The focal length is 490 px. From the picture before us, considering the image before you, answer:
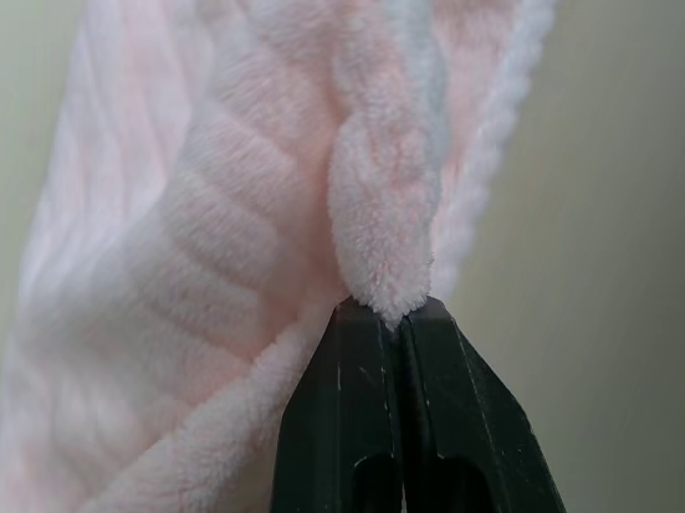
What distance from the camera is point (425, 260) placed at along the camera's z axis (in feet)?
0.278

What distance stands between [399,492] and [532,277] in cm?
5.5

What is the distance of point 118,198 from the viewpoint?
127 millimetres

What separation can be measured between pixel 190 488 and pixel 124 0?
0.139m

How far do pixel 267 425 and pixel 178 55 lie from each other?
0.334 feet

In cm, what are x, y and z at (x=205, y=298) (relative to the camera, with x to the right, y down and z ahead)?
(-2.7, 0.8, 9.7)

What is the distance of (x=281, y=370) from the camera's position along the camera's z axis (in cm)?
8.5

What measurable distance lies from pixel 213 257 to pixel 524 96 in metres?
0.077

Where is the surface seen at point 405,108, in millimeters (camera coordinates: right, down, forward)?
(11, -26, 87)

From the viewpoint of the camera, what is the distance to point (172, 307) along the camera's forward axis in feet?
0.328

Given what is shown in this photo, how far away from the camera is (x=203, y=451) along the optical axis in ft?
0.258

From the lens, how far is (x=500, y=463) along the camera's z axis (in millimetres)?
58

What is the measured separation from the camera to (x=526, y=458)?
2.34 inches

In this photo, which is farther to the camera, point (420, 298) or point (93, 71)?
point (93, 71)

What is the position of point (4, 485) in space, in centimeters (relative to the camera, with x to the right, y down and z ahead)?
(-8.7, 5.9, 12.3)

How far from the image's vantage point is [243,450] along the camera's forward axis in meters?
0.077

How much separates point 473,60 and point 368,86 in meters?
0.033

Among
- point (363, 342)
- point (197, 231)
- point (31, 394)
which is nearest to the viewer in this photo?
point (363, 342)

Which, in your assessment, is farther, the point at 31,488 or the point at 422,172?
the point at 31,488

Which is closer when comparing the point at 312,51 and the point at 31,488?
the point at 312,51

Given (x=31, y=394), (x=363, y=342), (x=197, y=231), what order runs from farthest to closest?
1. (x=31, y=394)
2. (x=197, y=231)
3. (x=363, y=342)

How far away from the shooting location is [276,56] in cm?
9.6

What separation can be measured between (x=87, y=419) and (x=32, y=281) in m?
0.047
